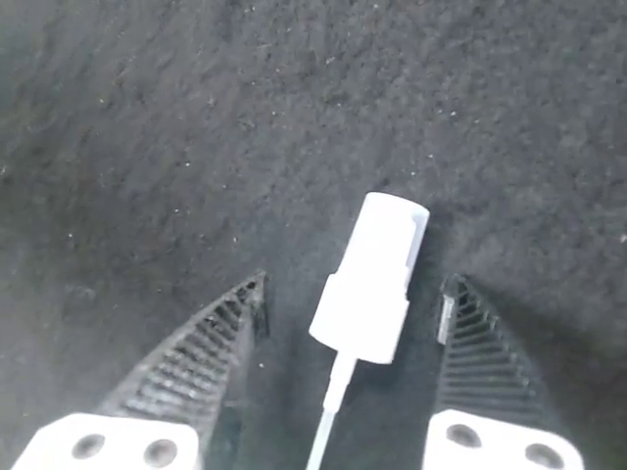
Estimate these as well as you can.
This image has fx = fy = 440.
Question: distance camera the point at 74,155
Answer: Estimated at 0.169 m.

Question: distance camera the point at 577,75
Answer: Estimated at 0.131 m.

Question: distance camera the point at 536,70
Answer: Estimated at 0.134 m.

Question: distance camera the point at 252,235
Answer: Estimated at 0.148 m.

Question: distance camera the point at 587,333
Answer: Estimated at 0.126 m.

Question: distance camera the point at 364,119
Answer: Estimated at 0.141 m.

